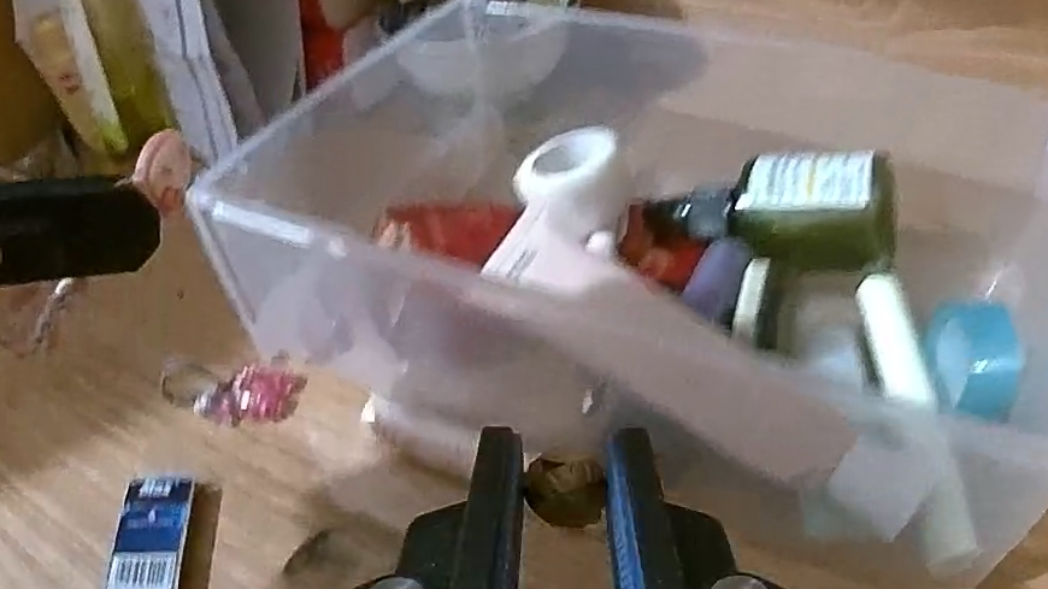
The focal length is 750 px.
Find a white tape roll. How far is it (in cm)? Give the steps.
Pixel: (577, 180)
Edge pixels: (523, 202), (625, 170)
Size in pixels = √((625 - 523)² + (202 - 170)²) = 107 px
Real size ≈ 3.9 cm
Depth = focal length × real size / size in pixels = 750 × 3.9 / 107 = 27.3 cm
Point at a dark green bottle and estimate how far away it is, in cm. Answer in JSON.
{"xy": [818, 206], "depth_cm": 23.4}
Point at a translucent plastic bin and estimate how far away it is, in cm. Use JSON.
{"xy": [457, 98], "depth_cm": 32.3}
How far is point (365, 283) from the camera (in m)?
0.197
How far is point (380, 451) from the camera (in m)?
0.230
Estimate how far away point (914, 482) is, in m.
0.146
